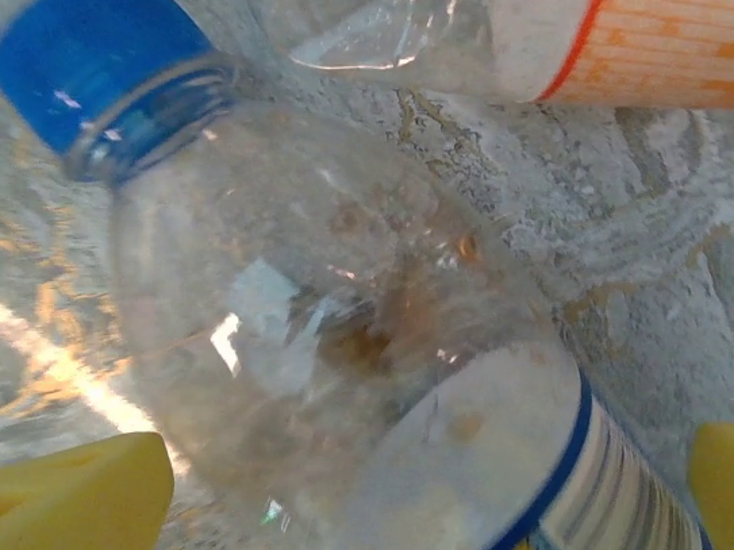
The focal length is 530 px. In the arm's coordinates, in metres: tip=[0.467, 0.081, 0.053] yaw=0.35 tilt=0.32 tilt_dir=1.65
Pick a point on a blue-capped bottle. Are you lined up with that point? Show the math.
Blue-capped bottle: at (354, 362)
Where the gripper would land: (429, 451)
Gap right in the image ≈ -0.014 m
Gap up in the image ≈ 0.006 m
Image right, in the arm's axes = (cos(yaw), sin(yaw)) = (cos(0.35), sin(0.35)) = (0.939, 0.343)
Image up, in the arm's axes = (-sin(yaw), cos(yaw)) = (-0.343, 0.939)
Move = gap right · image right + gap up · image up = -0.014 · (0.939, 0.343) + 0.006 · (-0.343, 0.939) = (-0.015, 0.001) m
New position = tip + move = (0.467, 0.081) + (-0.015, 0.001) = (0.452, 0.082) m
Length of the move = √((-0.015)² + 0.001²) = 0.015 m
Lined up (within 0.02 m)? 0.015 < 0.02, so yes
